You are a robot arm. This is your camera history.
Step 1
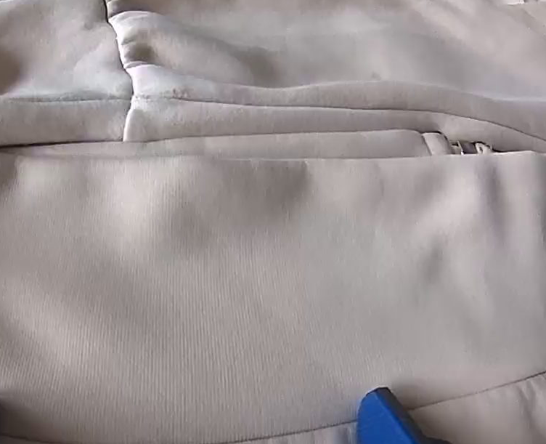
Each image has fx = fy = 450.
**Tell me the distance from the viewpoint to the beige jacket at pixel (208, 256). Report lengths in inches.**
4.9 in.

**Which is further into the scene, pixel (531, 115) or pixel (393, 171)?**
Pixel (531, 115).

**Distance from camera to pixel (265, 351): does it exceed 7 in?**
Nope.

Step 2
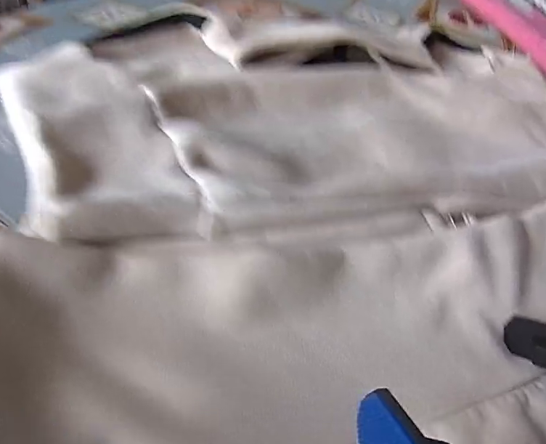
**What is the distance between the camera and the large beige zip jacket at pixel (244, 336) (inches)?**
6.5 in.

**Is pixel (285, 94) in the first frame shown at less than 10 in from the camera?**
Yep.

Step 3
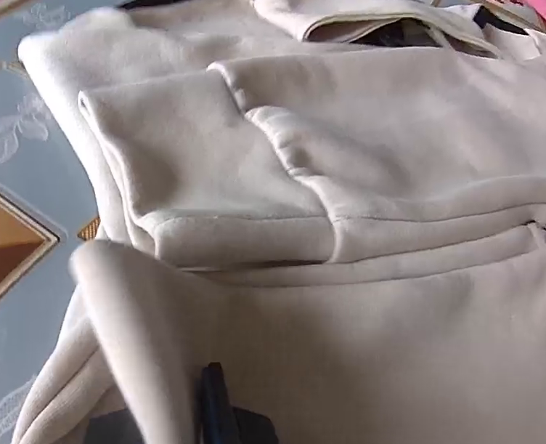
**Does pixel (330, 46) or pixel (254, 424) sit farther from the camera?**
Pixel (330, 46).

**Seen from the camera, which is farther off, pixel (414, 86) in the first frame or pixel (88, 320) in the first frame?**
Pixel (414, 86) in the first frame.

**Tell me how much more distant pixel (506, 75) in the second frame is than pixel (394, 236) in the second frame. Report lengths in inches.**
7.4 in.

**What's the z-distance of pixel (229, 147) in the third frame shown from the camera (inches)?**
7.3 in.

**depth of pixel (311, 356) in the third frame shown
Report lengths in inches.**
5.4 in.

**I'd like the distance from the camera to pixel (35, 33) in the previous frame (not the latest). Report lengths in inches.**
14.5 in.

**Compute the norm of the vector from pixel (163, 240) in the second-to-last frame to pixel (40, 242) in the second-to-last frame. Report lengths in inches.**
2.0 in.

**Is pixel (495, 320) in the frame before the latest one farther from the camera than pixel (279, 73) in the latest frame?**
Nope.

